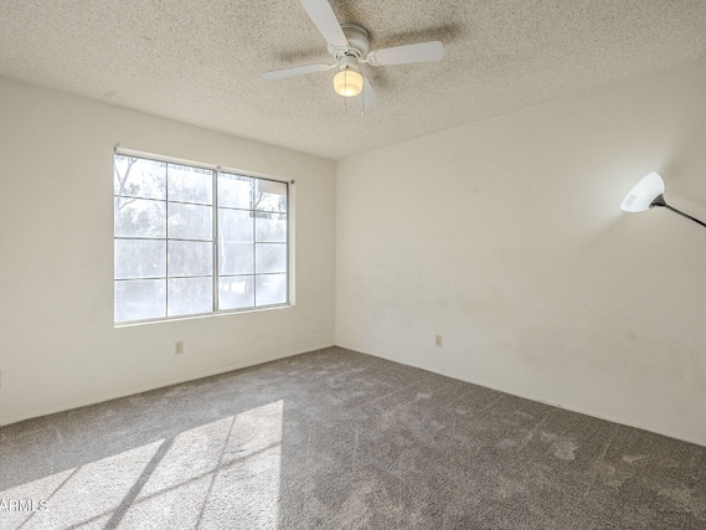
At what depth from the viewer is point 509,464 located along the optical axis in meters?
2.11

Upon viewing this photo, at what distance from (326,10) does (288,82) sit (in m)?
1.15

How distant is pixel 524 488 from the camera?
74.7 inches

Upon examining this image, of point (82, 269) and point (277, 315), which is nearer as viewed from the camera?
point (82, 269)

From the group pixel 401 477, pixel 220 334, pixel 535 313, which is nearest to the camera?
pixel 401 477

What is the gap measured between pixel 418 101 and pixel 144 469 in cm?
318

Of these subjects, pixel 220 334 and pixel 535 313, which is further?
pixel 220 334

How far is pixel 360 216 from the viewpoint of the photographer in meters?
4.53

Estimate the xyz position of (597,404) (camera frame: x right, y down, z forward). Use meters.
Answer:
(1.88, 1.07, 2.75)

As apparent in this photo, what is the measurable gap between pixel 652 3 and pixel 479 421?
2.70m

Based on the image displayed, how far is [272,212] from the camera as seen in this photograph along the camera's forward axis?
14.3 feet

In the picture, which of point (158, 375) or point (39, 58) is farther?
point (158, 375)

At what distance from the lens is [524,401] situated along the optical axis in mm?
3047

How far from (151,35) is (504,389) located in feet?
12.2

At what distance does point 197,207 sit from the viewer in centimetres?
371

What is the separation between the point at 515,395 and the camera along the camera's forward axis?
3178 mm

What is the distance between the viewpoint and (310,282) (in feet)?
15.1

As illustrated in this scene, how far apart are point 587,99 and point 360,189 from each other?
8.12 ft

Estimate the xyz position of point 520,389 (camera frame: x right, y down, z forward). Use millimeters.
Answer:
(1482, 1097, 3170)

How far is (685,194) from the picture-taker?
7.80ft

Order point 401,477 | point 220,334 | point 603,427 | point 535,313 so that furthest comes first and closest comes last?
point 220,334 > point 535,313 > point 603,427 > point 401,477

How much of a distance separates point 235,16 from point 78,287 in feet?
7.87

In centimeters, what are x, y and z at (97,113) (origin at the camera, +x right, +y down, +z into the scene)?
(-210, -124, 298)
